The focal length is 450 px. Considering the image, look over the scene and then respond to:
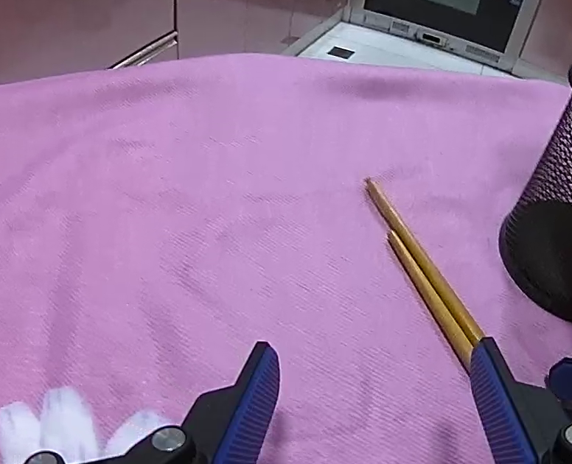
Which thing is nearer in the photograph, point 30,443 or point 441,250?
point 30,443

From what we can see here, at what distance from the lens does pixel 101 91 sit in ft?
0.824

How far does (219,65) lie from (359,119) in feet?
0.314

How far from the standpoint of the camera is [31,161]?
0.212 meters

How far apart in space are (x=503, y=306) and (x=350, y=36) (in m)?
2.037

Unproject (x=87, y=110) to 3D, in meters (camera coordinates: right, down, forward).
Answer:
(-0.118, -0.069, 0.241)

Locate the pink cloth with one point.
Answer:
(77, 215)

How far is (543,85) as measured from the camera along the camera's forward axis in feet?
0.973

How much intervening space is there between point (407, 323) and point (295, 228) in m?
0.062

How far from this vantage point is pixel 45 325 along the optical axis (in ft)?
0.505

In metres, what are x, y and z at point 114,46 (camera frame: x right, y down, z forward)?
(-0.357, -0.363, 0.814)

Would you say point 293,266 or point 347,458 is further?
point 293,266

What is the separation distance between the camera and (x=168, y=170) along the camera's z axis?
0.703 feet

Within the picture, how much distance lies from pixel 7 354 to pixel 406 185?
0.196 metres

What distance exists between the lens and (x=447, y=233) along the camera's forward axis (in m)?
0.200

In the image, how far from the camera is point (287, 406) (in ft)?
0.465

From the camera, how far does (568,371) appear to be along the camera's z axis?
13.3 centimetres
